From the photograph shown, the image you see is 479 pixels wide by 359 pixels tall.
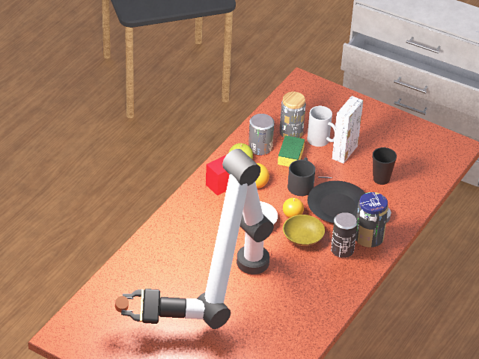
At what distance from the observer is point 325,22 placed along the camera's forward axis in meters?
6.34

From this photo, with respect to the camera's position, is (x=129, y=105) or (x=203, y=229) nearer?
(x=203, y=229)

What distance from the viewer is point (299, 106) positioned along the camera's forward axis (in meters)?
4.59

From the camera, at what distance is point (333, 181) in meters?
4.53

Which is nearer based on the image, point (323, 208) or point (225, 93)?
point (323, 208)

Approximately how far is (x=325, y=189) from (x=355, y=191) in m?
0.09

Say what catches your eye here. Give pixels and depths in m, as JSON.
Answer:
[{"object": "can", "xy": [261, 134], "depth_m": 4.564}, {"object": "mug", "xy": [301, 177], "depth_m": 4.450}]

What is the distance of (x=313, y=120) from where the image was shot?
15.107 ft

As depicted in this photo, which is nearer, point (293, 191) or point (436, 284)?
point (293, 191)

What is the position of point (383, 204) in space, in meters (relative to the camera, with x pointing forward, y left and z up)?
(4.275, -0.403, -0.070)

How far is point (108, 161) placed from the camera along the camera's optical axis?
5.66m

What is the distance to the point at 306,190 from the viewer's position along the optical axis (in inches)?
176.72

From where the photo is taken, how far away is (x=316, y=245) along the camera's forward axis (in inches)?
171.33

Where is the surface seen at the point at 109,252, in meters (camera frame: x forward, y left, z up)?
(5.312, 0.451, -0.253)

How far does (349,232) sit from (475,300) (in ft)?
3.66

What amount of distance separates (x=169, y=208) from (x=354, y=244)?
55.3cm

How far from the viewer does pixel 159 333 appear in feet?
13.40

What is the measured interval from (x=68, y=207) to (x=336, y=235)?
1.49m
